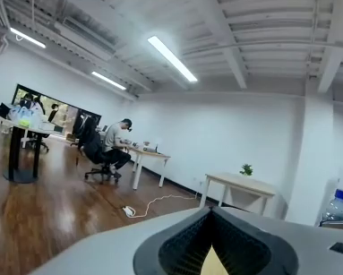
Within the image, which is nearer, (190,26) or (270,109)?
(190,26)

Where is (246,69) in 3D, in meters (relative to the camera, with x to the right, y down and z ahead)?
(1.414, -1.390, 2.245)

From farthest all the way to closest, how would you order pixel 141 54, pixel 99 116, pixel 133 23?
pixel 99 116 → pixel 141 54 → pixel 133 23

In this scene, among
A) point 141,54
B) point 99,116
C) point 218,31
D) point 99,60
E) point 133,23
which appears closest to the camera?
point 218,31

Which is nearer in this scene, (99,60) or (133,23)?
(133,23)

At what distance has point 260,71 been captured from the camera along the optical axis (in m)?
2.117

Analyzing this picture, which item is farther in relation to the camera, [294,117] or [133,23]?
[133,23]

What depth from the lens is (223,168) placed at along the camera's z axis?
2576 millimetres

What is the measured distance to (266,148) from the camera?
2.055 m

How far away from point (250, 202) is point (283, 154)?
1102 millimetres

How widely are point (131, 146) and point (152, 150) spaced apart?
456 mm

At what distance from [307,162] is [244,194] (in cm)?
128.0

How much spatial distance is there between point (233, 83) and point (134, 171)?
328.7cm

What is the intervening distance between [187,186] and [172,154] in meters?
0.908

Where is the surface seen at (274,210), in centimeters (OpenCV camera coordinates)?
(174.1, 134.3, 178.0)

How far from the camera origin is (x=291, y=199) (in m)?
1.502

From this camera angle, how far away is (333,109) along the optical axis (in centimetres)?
125.5

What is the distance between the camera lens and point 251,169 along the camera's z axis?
5.968ft

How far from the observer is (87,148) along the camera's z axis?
6.899ft

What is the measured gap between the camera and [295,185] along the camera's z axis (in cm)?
149.2

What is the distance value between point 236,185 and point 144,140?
11.145 feet

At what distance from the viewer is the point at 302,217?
1315 mm

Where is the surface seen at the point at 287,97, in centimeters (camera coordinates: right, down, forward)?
(211.4, -79.8, 189.2)
